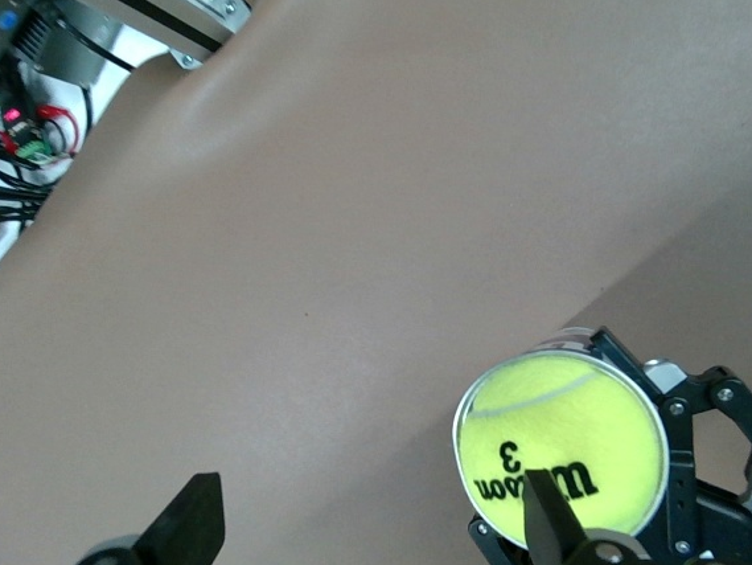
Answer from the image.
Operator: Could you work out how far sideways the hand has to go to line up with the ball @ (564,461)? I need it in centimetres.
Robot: right 6.9 cm
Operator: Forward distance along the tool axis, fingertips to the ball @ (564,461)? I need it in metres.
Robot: around 0.022 m
